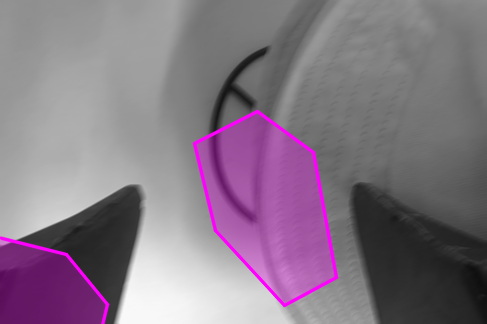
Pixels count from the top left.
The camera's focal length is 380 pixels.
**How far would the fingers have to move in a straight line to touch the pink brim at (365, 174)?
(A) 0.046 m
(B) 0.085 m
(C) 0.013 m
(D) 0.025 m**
A

